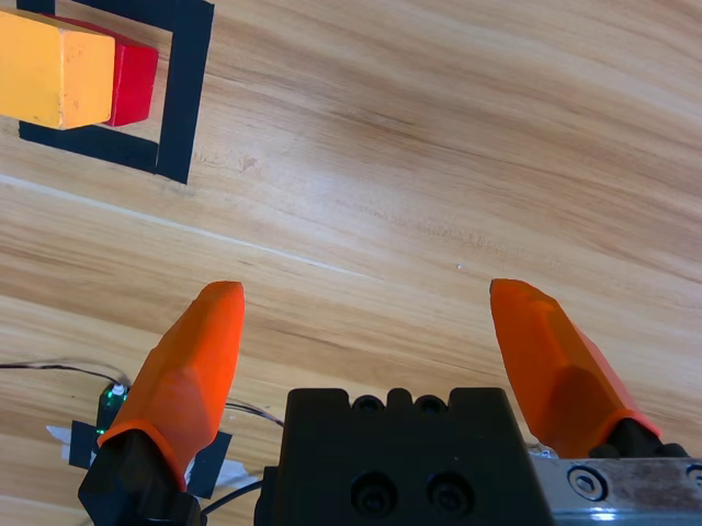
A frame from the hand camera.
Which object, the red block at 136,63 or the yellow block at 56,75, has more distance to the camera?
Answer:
It would be the red block.
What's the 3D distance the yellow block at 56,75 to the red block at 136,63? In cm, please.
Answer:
I'd say 6 cm.
